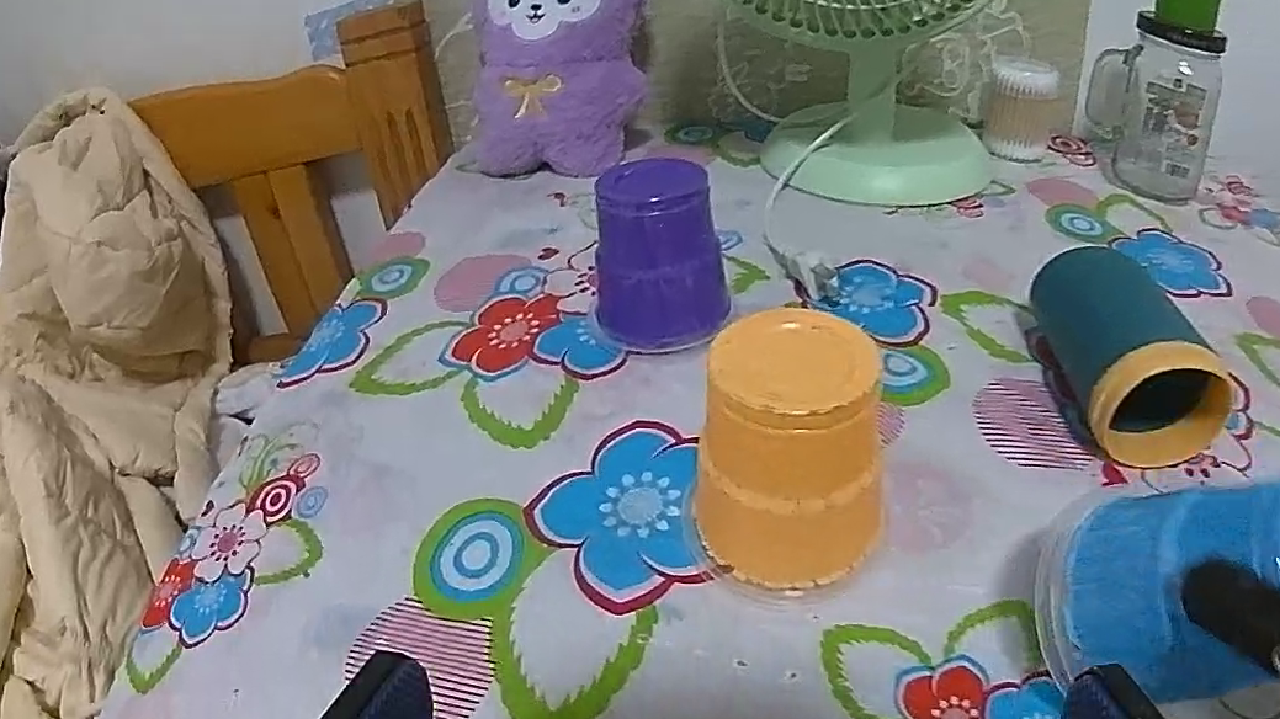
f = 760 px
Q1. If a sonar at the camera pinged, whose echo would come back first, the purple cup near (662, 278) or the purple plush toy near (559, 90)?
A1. the purple cup

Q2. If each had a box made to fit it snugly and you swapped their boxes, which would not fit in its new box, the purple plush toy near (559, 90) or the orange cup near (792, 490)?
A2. the purple plush toy

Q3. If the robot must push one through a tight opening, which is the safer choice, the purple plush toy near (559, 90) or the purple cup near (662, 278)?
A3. the purple cup

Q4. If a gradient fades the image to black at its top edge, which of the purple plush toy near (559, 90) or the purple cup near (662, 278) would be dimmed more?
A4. the purple plush toy

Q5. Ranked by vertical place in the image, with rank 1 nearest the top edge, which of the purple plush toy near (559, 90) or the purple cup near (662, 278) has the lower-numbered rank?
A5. the purple plush toy

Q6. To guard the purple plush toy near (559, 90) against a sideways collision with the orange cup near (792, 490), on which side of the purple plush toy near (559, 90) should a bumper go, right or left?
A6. right

